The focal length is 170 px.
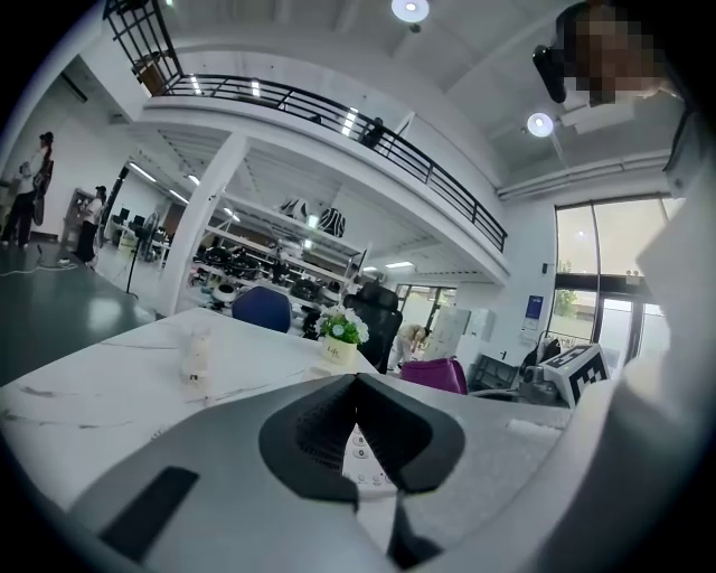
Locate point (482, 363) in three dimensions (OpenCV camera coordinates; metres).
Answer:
(2.580, 1.531, 2.798)

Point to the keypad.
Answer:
[364, 453]

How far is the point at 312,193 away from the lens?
3.04 m

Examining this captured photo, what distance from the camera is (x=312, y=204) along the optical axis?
3466 millimetres

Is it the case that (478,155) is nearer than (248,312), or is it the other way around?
(248,312)

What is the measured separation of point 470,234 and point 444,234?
578mm

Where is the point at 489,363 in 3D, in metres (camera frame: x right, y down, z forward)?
(2.647, 1.492, 2.675)

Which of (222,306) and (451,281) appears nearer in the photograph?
(222,306)

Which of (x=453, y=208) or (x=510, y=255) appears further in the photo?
(x=510, y=255)

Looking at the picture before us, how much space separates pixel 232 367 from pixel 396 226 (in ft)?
11.35

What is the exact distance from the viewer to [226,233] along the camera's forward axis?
1600 millimetres

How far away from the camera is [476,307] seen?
3.46 m

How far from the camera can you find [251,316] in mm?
1092

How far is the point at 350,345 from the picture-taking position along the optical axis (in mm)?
553

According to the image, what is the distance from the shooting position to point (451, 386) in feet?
0.52

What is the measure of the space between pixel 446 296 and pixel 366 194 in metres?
3.66

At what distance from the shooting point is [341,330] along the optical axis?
20.42 inches

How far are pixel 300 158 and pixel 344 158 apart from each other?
547 mm
